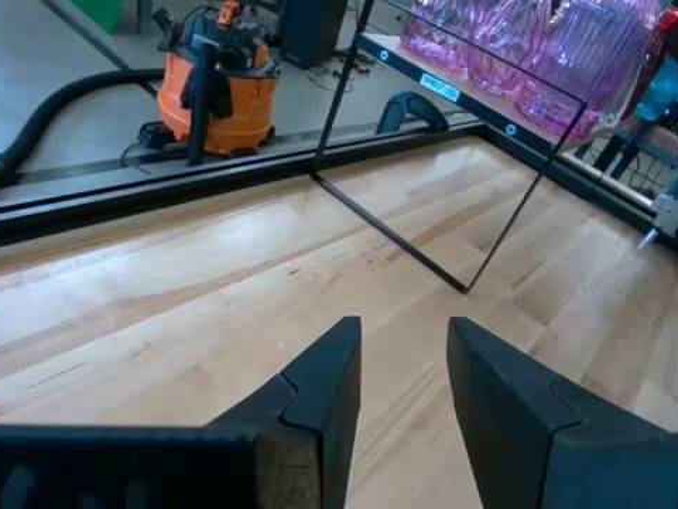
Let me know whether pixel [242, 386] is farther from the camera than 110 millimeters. yes
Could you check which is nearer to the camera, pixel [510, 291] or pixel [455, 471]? pixel [455, 471]
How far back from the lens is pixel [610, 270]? about 519 millimeters
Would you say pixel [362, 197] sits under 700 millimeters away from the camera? yes
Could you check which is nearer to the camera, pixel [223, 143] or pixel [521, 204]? pixel [521, 204]
